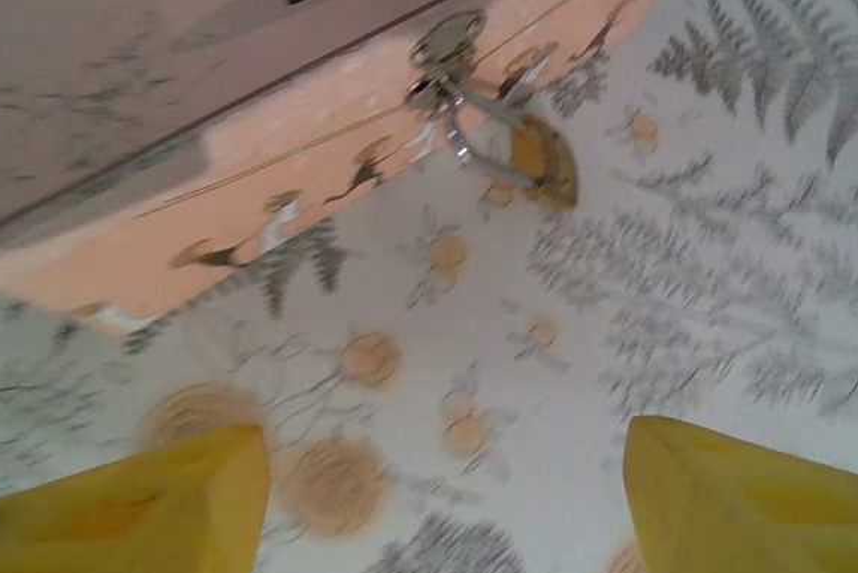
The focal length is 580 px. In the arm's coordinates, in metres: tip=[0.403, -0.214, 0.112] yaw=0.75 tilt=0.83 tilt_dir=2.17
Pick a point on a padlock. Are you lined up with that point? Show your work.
Padlock: pixel (538, 159)
Spot straight below the gripper: (399, 455)
Gap right in the image ≈ 0.042 m
Gap up in the image ≈ 0.091 m
Image right, in the arm's axes = (cos(yaw), sin(yaw)) = (cos(0.75), sin(0.75)) = (0.732, 0.682)
Image up, in the arm's axes = (-sin(yaw), cos(yaw)) = (-0.682, 0.732)
Move = gap right × image right + gap up × image up = 0.042 × (0.732, 0.682) + 0.091 × (-0.682, 0.732) = (-0.031, 0.095) m
Target = tip + move = (0.403, -0.214) + (-0.031, 0.095) = (0.372, -0.119) m
Distance to move = √((-0.031)² + 0.095²) = 0.100 m
Lined up (within 0.02 m)? 0.100 ≥ 0.02, so no
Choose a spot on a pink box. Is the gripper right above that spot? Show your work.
Pink box: pixel (251, 177)
Spot straight below the gripper: (399, 455)
Gap right in the image ≈ -0.043 m
Gap up in the image ≈ 0.064 m
Image right, in the arm's axes = (cos(yaw), sin(yaw)) = (cos(0.75), sin(0.75)) = (0.732, 0.682)
Image up, in the arm's axes = (-sin(yaw), cos(yaw)) = (-0.682, 0.732)
Move = gap right × image right + gap up × image up = -0.043 × (0.732, 0.682) + 0.064 × (-0.682, 0.732) = (-0.075, 0.018) m
Target = tip + move = (0.403, -0.214) + (-0.075, 0.018) = (0.328, -0.196) m
Distance to move = √((-0.075)² + 0.018²) = 0.077 m
Lined up (within 0.02 m)? 0.077 ≥ 0.02, so no
